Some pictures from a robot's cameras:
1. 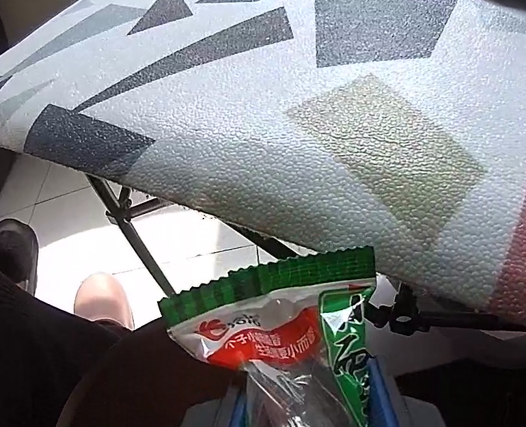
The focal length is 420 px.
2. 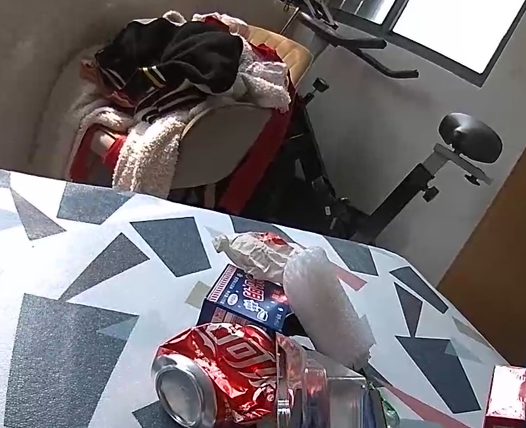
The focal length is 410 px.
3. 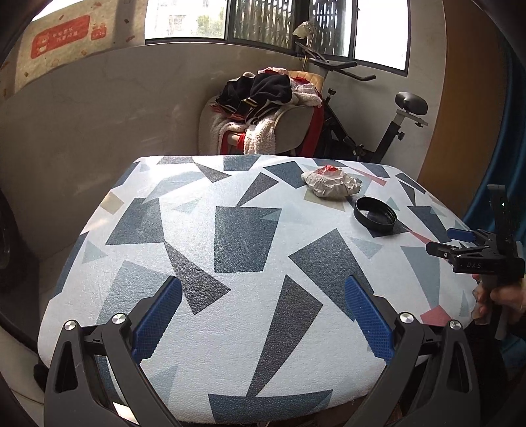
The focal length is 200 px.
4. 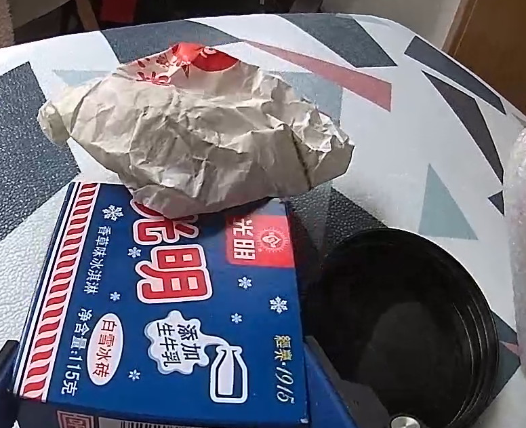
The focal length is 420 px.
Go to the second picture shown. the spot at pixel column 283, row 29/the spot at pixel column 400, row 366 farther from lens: The spot at pixel column 283, row 29
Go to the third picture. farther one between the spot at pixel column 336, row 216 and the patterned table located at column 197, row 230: The spot at pixel column 336, row 216
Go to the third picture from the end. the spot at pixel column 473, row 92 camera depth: 1271 millimeters
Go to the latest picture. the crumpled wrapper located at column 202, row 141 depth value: 128 millimeters
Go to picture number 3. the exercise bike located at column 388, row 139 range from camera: 935 millimeters
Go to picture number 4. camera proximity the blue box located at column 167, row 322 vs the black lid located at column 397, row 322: The blue box
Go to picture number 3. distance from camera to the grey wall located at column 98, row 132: 710 millimeters
